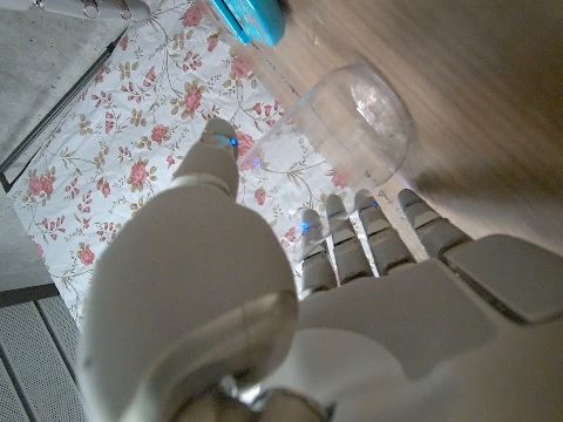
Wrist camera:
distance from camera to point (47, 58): 819 mm
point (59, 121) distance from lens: 876 mm
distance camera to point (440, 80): 85 mm
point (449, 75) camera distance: 79 mm
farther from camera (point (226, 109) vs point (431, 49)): point (226, 109)
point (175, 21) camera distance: 761 mm
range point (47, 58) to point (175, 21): 387 mm
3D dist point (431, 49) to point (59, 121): 1097 mm
